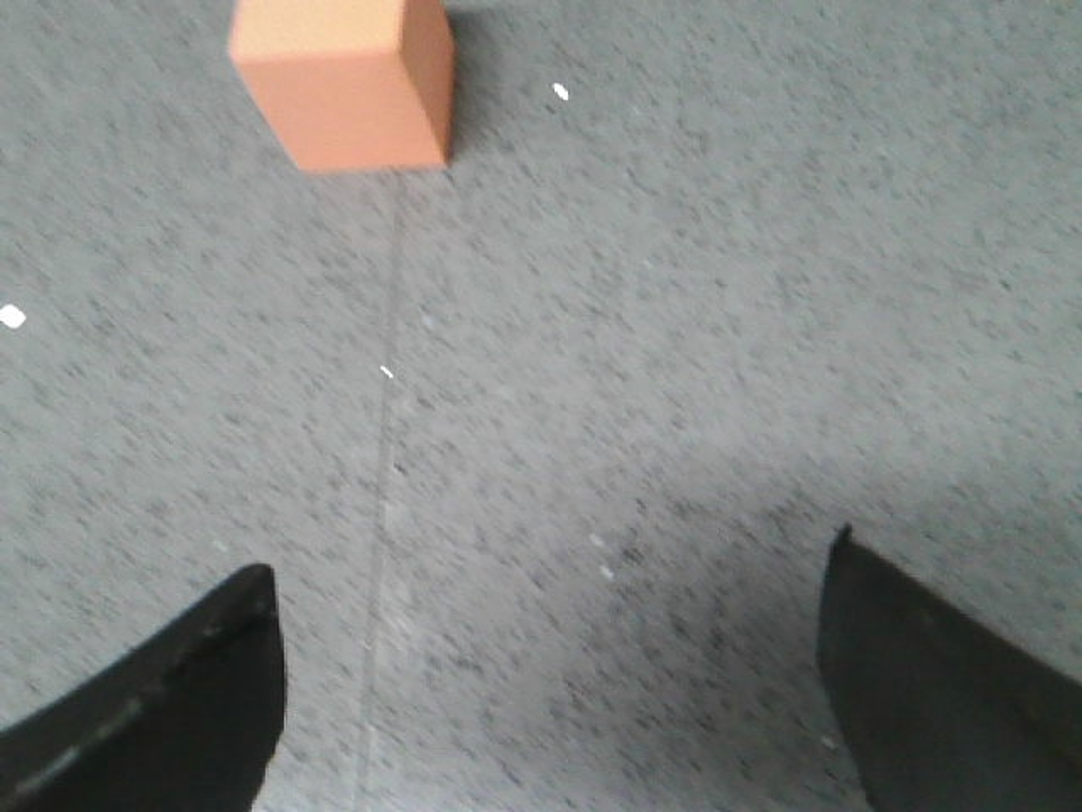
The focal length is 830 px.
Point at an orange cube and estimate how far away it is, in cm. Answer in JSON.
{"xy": [347, 76], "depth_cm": 28.7}
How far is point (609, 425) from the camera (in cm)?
28.5
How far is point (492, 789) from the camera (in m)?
0.247
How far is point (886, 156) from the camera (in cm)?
31.3
